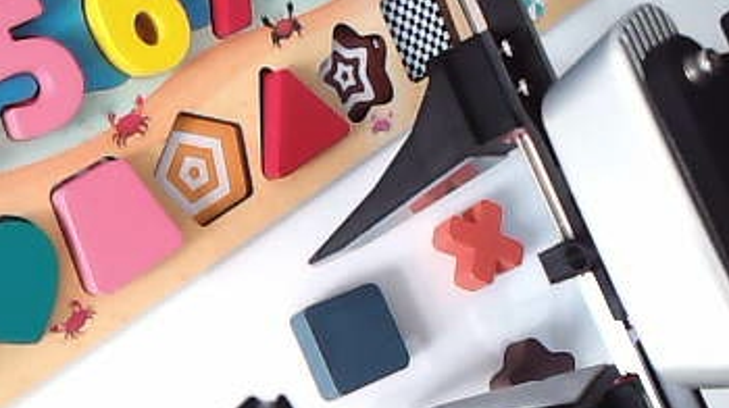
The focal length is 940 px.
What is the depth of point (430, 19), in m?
0.364
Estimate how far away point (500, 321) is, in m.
0.360
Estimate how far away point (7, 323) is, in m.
0.262
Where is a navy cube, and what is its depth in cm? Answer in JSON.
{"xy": [350, 342], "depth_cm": 31.3}
